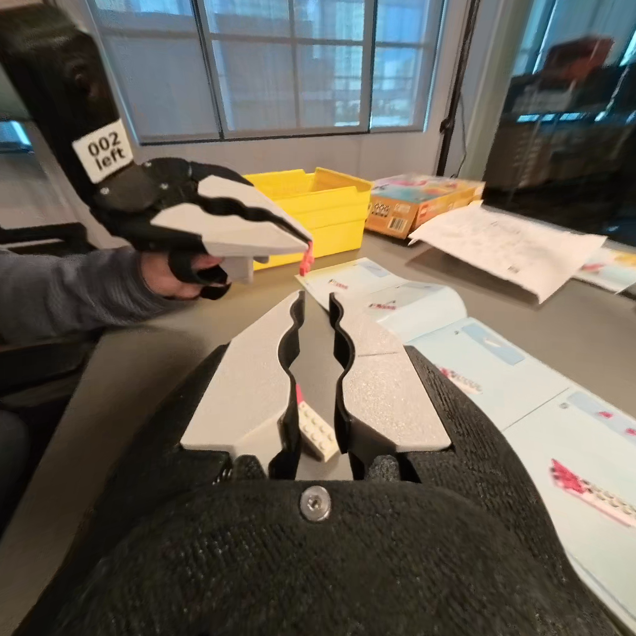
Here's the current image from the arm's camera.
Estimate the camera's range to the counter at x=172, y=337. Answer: 28.5 centimeters
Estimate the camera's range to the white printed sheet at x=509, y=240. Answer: 37.4 centimeters
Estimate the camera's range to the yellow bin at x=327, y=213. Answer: 39.0 centimeters
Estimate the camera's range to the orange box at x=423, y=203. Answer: 44.6 centimeters
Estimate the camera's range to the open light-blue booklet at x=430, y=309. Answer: 27.6 centimeters
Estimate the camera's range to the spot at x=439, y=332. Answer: 27.0 centimeters
